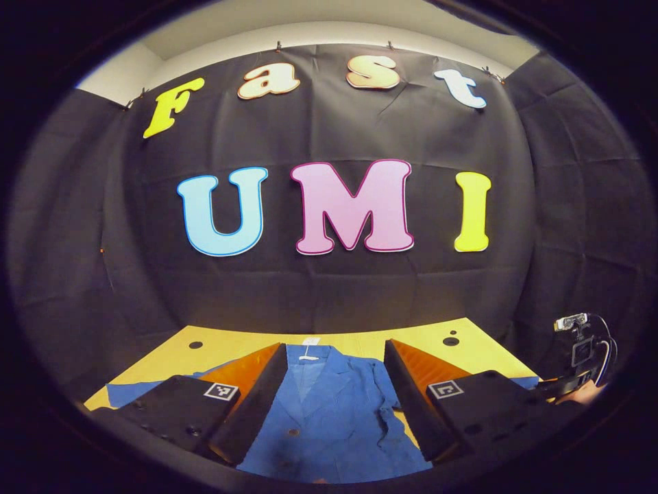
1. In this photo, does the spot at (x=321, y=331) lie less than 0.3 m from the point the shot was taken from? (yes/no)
no
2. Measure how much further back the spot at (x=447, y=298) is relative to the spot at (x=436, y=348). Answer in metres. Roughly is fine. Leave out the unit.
0.14
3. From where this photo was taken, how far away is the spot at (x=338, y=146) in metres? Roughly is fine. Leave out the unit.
0.60
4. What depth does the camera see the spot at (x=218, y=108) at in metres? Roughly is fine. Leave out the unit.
0.58
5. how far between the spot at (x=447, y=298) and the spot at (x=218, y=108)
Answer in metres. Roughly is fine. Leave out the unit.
1.16
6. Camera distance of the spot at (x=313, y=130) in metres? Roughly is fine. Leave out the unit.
0.59
